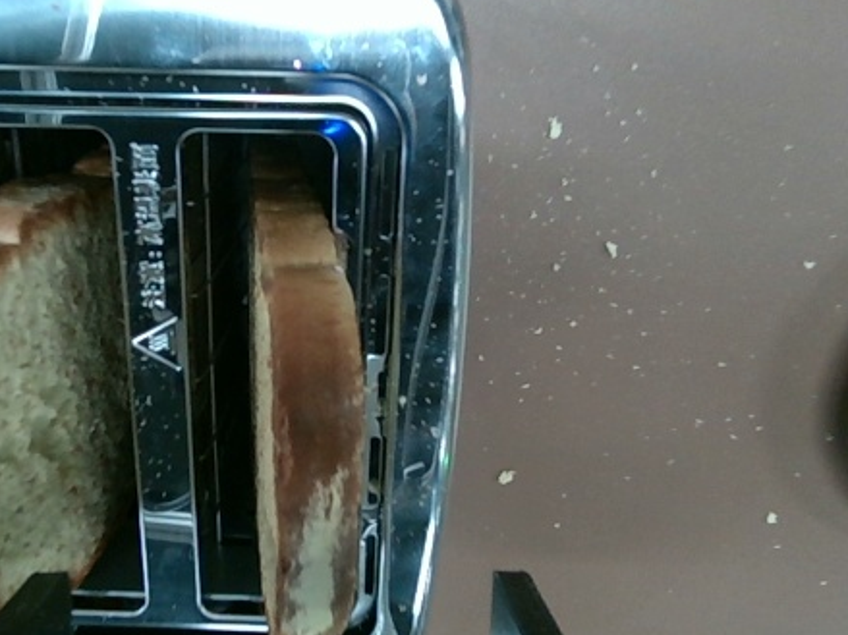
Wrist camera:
If this photo were rotated 360 degrees, which side would the toaster be on, left or right?
left
With the camera's rightward direction counted as positive, is the sideways correction the gripper needs to line up with the toaster negative or positive?
negative
